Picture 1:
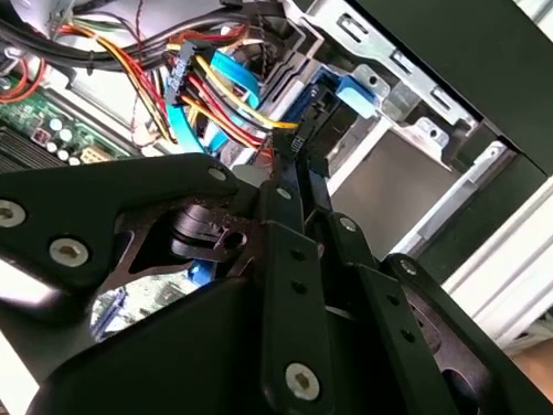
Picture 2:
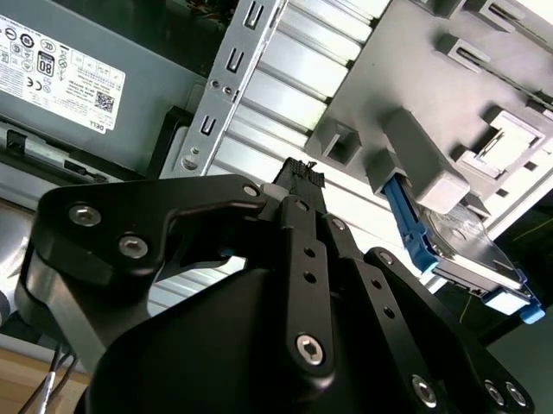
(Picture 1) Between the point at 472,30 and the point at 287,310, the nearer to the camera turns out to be the point at 287,310.
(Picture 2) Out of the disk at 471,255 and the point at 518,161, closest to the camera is the disk at 471,255.
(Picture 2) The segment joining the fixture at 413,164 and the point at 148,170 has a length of 0.194 meters.
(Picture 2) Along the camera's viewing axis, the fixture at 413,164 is 0.265 meters out.
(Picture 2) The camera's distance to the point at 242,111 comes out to 0.356 meters.
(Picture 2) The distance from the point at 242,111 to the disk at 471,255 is 0.249 meters.
